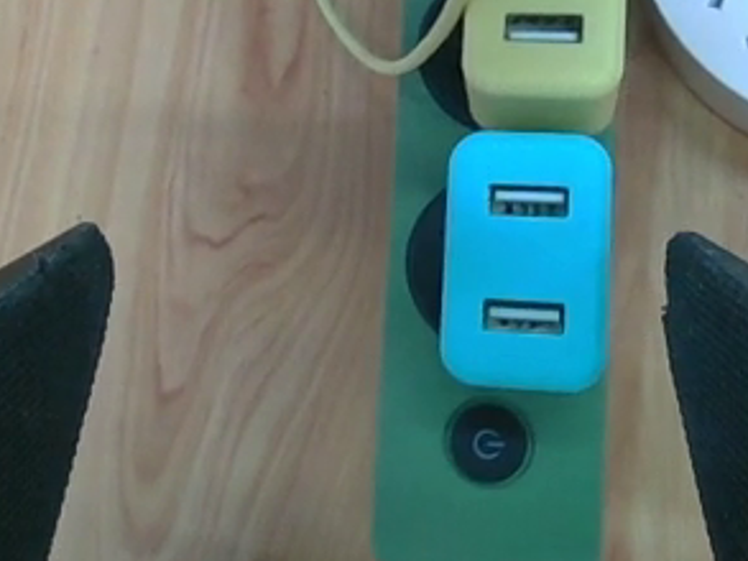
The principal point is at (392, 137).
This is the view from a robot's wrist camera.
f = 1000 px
Operator: Roughly where is the green power strip relative to the camera, in m? Use x right, y down, z forward for the axes and give x, y, z.
Robot: (0.012, 0.072, 0.177)
